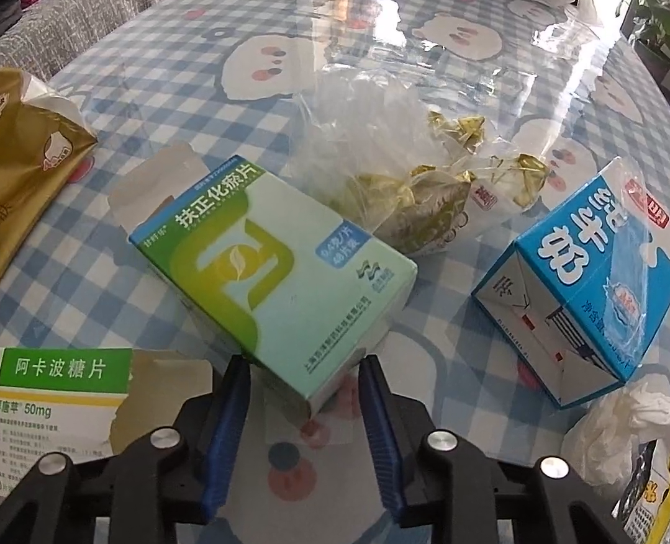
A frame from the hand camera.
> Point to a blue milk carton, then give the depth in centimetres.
584,292, 11 centimetres
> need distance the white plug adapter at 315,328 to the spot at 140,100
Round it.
not visible
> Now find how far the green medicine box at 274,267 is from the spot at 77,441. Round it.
~9 centimetres
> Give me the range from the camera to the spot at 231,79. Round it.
~23 centimetres
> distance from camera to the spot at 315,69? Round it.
~24 centimetres
